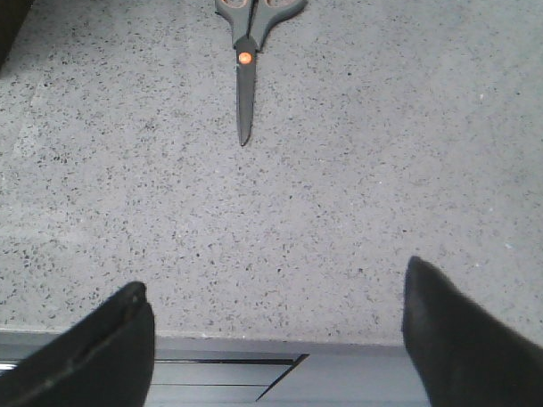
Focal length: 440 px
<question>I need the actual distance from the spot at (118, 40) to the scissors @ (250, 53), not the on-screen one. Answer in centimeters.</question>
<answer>It's about 10.5 centimeters.</answer>
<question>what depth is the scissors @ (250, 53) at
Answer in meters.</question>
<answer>Estimated at 0.353 meters.</answer>
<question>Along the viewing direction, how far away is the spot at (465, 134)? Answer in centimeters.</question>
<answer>Somewhere near 34.8 centimeters.</answer>
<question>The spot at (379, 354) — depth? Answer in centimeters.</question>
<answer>27.3 centimeters or so.</answer>
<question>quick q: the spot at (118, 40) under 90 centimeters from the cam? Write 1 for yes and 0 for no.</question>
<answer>1</answer>
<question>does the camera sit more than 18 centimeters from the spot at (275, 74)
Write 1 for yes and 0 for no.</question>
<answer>1</answer>
